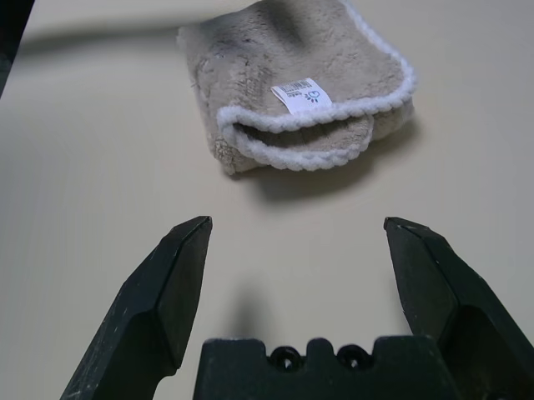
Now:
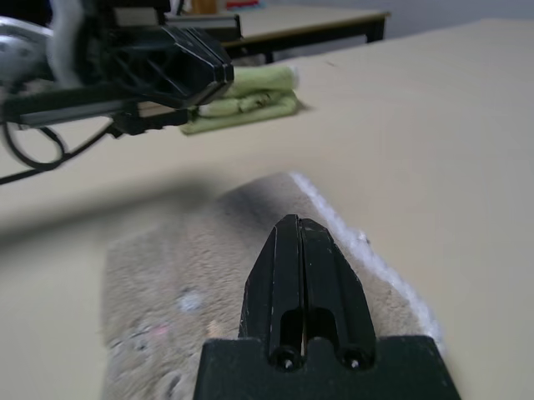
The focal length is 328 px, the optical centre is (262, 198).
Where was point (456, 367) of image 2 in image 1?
[426, 134]
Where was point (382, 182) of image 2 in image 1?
[406, 28]
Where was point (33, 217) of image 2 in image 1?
[102, 32]
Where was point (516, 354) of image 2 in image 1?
[470, 131]
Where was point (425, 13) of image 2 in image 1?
out of view
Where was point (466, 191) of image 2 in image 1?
[480, 40]
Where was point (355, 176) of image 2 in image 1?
[383, 22]
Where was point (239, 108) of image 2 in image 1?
out of view
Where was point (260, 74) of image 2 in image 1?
out of view
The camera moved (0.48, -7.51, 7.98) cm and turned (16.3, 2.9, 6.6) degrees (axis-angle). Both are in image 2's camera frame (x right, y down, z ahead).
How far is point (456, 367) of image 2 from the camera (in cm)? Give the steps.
In image 1: (426, 134)
Lens distortion: small
With the camera's turn undone = (426, 134) rotated by (-16.3, -2.9, -6.6) degrees = (400, 212)
Shift in y = 212 - 367 = -155 px
Pixels from centre = 212 - 198 = 14 px
Depth = (focal length × move down - pixels from centre × move ahead) / shift = (328 × (-7.51) - 14 × 7.98) / (-155) = (-2463.28 - 111.72) / (-155) = -2575 / (-155) = 16.6 cm
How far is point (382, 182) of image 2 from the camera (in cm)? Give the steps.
In image 1: (406, 28)
Lens distortion: small
With the camera's turn undone = (406, 28) rotated by (-16.3, -2.9, -6.6) degrees = (360, 123)
Shift in y = 123 - 182 = -59 px
Pixels from centre = 123 - 198 = -75 px
Depth = (focal length × move down - pixels from centre × move ahead) / shift = (328 × (-7.51) - (-75) × 7.98) / (-59) = (-2463.28 - (-598.5)) / (-59) = -1864.78 / (-59) = 31.6 cm
